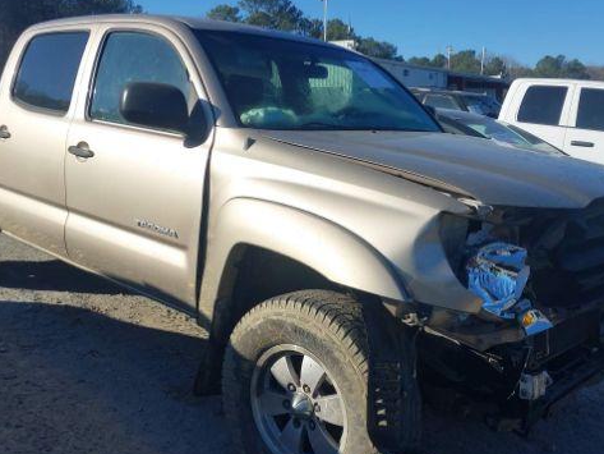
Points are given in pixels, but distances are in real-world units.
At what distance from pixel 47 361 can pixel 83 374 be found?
0.29 m

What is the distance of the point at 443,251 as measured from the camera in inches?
97.3

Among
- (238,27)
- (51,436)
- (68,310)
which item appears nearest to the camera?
(51,436)

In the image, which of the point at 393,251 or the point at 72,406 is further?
the point at 72,406

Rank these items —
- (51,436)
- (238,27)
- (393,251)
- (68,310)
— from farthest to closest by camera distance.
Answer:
1. (68,310)
2. (238,27)
3. (51,436)
4. (393,251)

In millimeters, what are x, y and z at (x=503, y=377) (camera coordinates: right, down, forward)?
(745, 556, 2559)

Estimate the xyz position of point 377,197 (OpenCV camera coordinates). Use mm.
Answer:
(283, -110, 2623)

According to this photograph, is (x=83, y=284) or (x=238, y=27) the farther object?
(x=83, y=284)

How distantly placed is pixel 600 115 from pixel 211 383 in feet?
23.5

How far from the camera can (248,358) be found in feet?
9.63

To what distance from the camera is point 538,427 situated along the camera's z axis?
12.1 feet

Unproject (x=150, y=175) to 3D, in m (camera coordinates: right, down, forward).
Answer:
(-0.76, -0.25, 3.48)

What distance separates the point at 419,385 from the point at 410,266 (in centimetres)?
62

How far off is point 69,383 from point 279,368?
5.28 feet

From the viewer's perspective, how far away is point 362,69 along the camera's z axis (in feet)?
14.5

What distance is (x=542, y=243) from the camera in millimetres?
2639

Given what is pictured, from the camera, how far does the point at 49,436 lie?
332 centimetres

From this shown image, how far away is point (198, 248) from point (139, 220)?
476 millimetres

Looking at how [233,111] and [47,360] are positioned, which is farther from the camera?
[47,360]

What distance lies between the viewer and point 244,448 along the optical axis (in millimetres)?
2990

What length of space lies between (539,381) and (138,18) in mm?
2848

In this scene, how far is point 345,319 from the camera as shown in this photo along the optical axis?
2.57 m

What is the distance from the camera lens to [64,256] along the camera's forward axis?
4.30 metres
